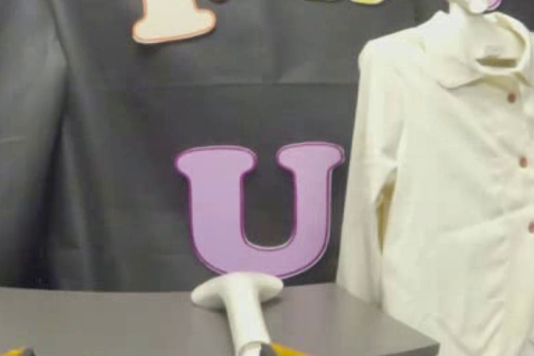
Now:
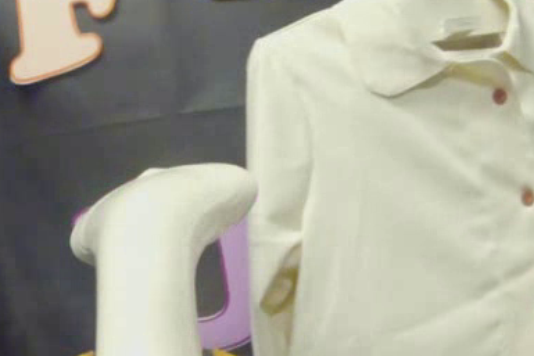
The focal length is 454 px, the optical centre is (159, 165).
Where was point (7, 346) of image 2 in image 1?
[103, 266]
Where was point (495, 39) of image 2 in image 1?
[513, 62]
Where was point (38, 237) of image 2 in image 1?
[138, 172]
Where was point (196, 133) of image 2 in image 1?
[287, 99]
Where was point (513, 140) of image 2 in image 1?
[517, 126]
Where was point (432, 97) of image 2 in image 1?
[472, 92]
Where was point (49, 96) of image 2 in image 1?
[165, 55]
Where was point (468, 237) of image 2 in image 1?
[487, 180]
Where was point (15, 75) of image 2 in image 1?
[138, 35]
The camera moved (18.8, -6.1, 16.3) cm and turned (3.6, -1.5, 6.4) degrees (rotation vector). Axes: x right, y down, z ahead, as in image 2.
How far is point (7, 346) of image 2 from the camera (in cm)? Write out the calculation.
In image 1: (103, 266)
Lens distortion: too large to triangulate
Depth by eye ≈ 64.9 cm
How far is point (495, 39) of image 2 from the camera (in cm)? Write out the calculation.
In image 1: (513, 62)
Lens distortion: too large to triangulate
Depth by eye ≈ 32.9 cm
